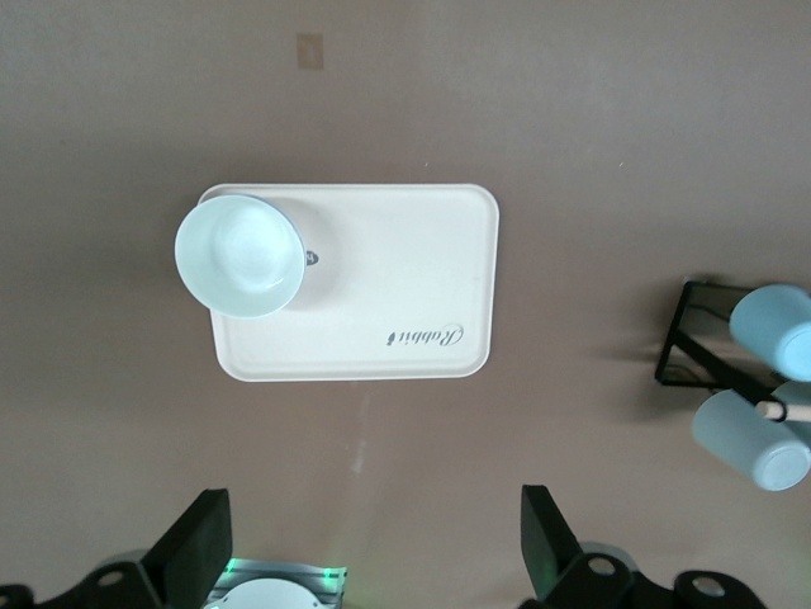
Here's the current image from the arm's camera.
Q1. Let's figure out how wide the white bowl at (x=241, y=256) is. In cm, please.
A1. 12.1cm

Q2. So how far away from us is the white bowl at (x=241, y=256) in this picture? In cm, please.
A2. 49.8cm

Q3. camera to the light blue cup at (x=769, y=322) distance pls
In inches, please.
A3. 18.2in

